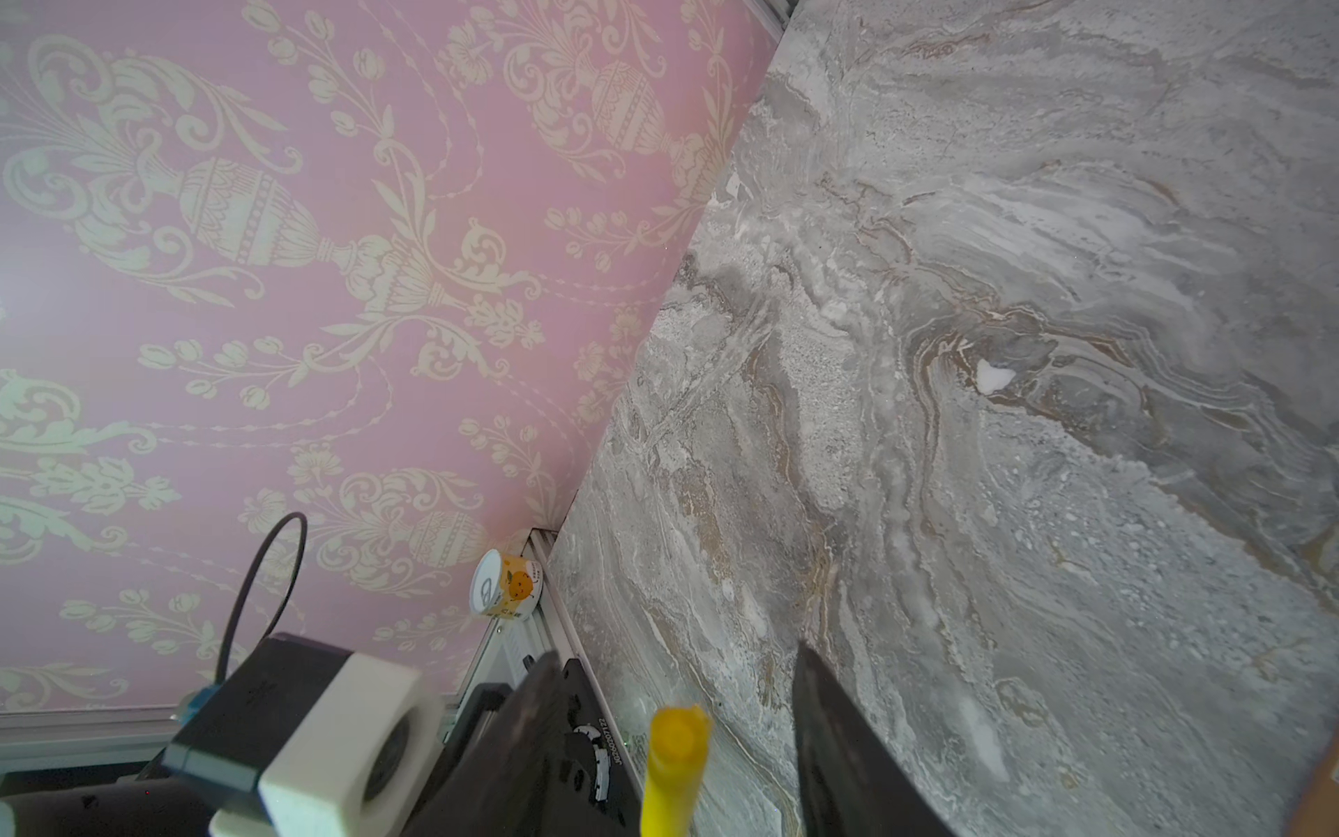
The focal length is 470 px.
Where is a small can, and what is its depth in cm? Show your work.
Position in the image: (509, 579)
Edges: (473, 577), (539, 597)
Size in pixels = sqrt((539 - 473)**2 + (597 - 577)**2) = 69 px
Physical size ~ 9.1 cm
Depth = focal length * physical size / size in pixels = 470 * 9.1 / 69 = 62.0 cm
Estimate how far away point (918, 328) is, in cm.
32.1
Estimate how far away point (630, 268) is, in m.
0.62
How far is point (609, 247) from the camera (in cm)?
59.8
